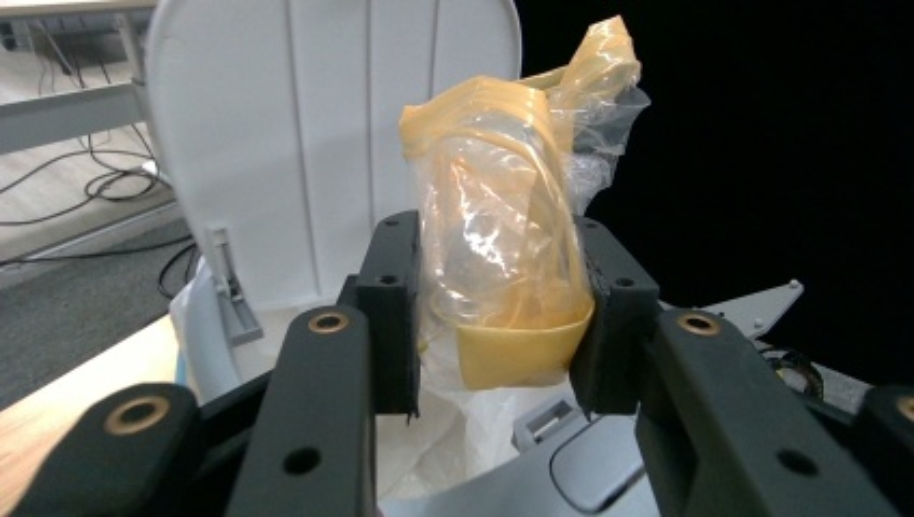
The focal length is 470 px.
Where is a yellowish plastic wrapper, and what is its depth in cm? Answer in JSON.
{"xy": [505, 302], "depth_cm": 8.9}
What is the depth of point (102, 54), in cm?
247.4
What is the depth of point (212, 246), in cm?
18.8
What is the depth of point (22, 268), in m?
1.38
